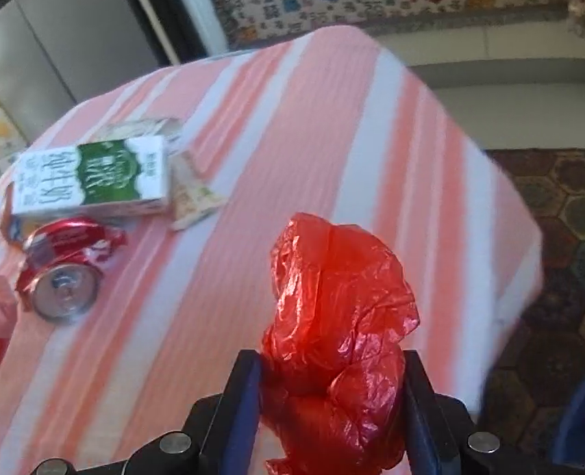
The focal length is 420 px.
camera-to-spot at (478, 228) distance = 21.6 cm
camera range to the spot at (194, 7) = 96.6 cm
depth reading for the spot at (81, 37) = 107.5 cm
